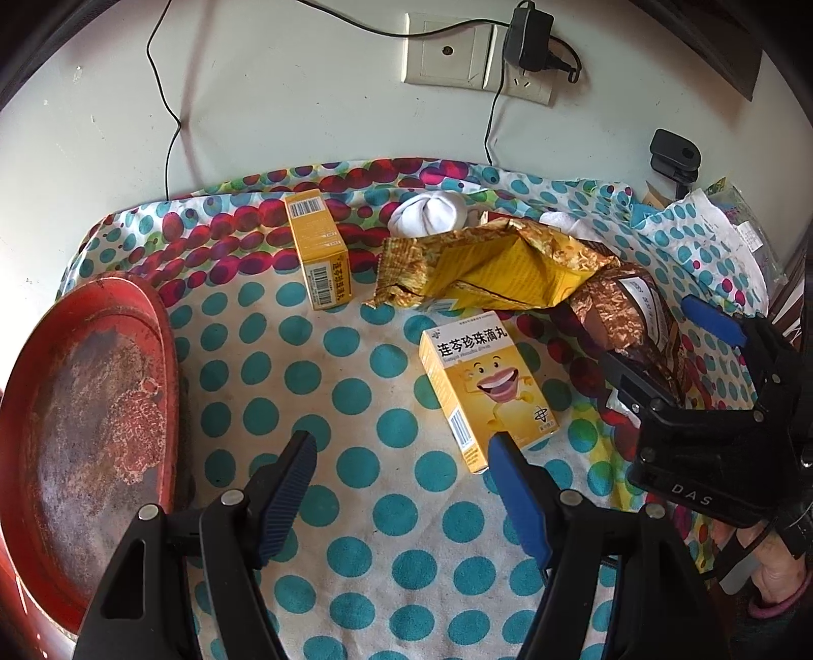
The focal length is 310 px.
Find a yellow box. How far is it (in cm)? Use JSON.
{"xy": [487, 390], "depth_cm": 16.5}
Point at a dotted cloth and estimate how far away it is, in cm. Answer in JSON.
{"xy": [402, 558], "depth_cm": 14.4}
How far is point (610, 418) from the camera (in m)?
0.190
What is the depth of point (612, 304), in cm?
13.5
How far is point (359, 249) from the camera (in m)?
0.256
